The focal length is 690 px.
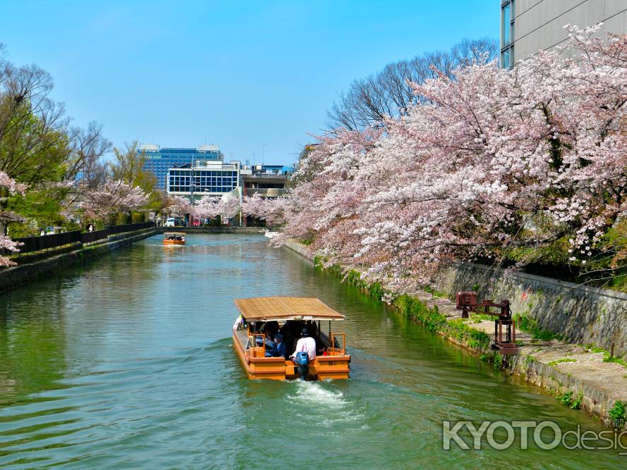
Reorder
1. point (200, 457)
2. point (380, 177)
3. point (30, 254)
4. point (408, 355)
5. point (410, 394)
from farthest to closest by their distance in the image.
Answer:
point (30, 254), point (380, 177), point (408, 355), point (410, 394), point (200, 457)

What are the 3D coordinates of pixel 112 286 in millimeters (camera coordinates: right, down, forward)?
(-10219, 2619, 35247)

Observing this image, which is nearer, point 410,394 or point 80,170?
point 410,394

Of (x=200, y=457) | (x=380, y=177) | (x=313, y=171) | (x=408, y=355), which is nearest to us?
(x=200, y=457)

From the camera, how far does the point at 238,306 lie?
19.0m

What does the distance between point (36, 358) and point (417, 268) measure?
1169 centimetres

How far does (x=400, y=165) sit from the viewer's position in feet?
90.9

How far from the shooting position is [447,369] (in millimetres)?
17237

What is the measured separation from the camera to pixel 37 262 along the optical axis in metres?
38.5

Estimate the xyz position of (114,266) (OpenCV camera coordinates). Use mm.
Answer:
(-13455, 2148, 46901)

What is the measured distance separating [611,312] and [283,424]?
7.65 metres

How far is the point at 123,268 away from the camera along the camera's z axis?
151ft

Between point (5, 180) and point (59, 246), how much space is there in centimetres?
1789

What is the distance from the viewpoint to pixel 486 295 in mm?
22608

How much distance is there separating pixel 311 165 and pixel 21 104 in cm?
2279

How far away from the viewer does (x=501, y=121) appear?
1914 centimetres

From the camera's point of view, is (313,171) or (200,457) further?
(313,171)

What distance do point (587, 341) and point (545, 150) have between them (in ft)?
16.2

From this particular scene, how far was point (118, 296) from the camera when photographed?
31.5 meters

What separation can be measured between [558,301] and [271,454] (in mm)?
9552

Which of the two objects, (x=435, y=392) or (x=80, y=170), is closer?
(x=435, y=392)

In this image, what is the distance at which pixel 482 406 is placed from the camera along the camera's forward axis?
1399 cm

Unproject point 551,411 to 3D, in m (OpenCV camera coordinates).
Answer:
(4.61, 3.42, 13.32)
